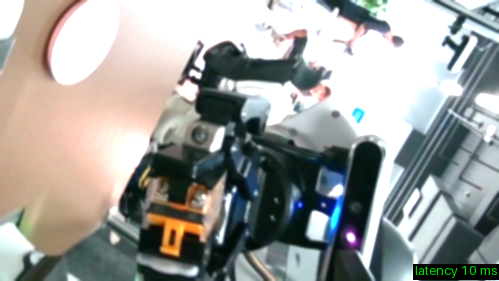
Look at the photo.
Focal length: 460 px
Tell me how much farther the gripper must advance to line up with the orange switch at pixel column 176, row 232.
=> ~5 cm.
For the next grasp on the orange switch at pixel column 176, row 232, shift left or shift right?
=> Left.
